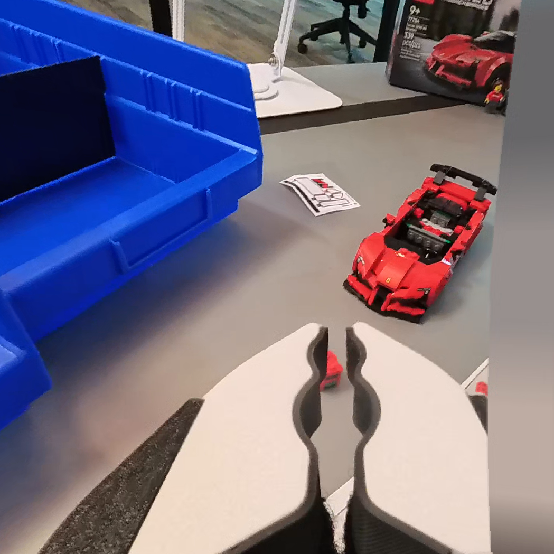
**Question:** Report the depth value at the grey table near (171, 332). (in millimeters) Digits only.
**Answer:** 274

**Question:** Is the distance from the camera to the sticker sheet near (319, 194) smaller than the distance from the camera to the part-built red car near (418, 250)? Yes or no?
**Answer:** no

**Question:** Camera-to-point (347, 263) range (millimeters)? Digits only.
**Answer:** 343

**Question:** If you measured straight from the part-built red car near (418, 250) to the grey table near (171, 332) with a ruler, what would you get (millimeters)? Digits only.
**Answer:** 187

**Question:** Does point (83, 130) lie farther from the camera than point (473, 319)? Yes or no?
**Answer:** yes

